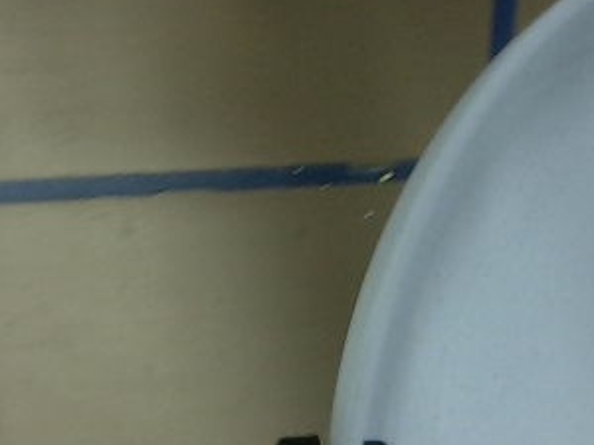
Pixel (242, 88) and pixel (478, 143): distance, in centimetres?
~20.6 cm
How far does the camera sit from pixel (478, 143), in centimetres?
~18.0 cm
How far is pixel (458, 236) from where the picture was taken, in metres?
~0.188 m
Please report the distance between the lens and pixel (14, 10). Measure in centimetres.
~35.0 cm
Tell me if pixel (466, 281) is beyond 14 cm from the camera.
Yes
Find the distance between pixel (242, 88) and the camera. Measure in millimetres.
~374 mm
